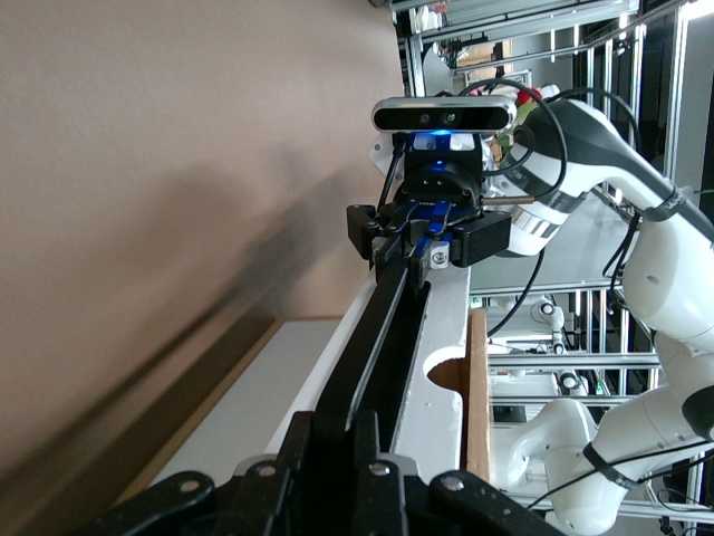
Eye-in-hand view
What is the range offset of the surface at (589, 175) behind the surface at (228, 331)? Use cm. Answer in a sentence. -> Behind the surface at (228, 331), at a greater camera distance, sits the surface at (589, 175), by 8.0 centimetres.
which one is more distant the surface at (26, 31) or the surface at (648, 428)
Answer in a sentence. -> Comparing how far the surface at (26, 31) and the surface at (648, 428) are from the camera, the farther is the surface at (648, 428).
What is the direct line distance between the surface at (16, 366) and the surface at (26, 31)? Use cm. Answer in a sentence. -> The surface at (16, 366) and the surface at (26, 31) are 17.0 centimetres apart.
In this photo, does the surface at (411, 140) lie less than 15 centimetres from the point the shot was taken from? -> No
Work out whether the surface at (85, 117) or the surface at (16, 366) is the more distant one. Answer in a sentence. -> When the surface at (85, 117) and the surface at (16, 366) are compared by camera distance, the farther is the surface at (85, 117).
